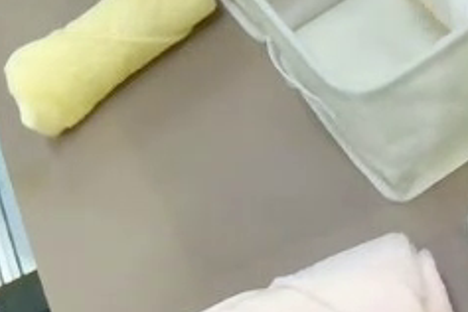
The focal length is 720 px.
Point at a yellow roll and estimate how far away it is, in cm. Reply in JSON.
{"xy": [60, 74], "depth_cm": 67.1}
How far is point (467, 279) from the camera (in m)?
0.501
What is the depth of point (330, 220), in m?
0.565
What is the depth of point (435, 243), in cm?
52.2
